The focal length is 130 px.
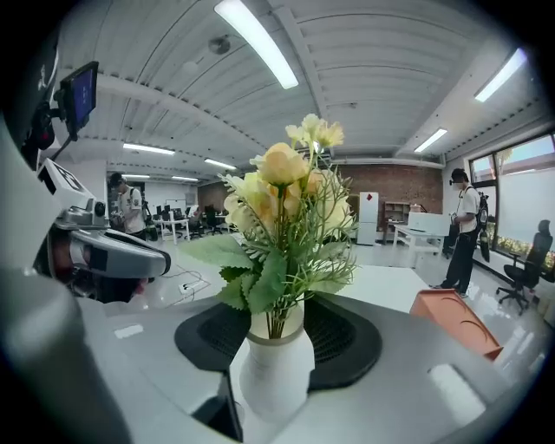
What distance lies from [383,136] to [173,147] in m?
5.33

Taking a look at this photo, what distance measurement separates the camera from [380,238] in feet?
11.35

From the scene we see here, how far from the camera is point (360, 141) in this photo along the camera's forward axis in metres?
2.73

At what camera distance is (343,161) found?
3407 mm

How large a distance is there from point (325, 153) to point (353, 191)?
1420 mm

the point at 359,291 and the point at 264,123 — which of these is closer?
the point at 359,291

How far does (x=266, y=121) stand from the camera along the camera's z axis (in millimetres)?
2236

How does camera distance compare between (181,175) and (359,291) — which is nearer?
(359,291)

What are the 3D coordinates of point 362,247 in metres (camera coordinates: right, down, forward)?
(2.217, 0.540, 3.117)

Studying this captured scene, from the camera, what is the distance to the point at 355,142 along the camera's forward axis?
2813 mm

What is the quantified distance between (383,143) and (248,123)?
3.39 m

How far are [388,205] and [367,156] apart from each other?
5.347 ft

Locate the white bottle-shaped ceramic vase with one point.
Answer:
(276, 368)

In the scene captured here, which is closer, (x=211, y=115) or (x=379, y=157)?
(x=211, y=115)

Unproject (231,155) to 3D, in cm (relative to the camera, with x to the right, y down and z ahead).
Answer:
(-150.9, -229.6, 377.9)

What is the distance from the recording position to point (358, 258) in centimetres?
245.6

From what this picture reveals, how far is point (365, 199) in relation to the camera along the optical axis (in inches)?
122.97

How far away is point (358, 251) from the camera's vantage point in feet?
9.47
